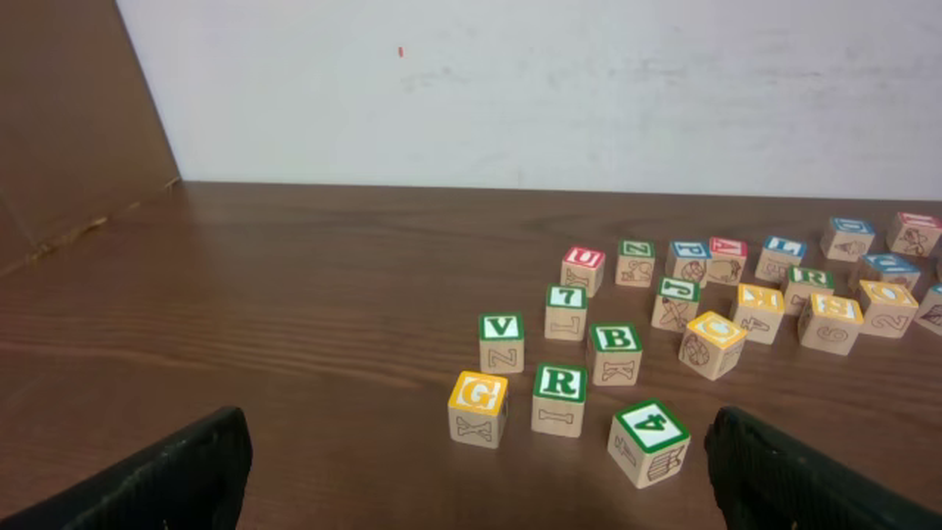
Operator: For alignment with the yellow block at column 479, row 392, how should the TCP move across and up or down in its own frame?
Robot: 3 millimeters to the right and 120 millimeters down
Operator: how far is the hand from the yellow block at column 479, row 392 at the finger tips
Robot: 193 millimeters
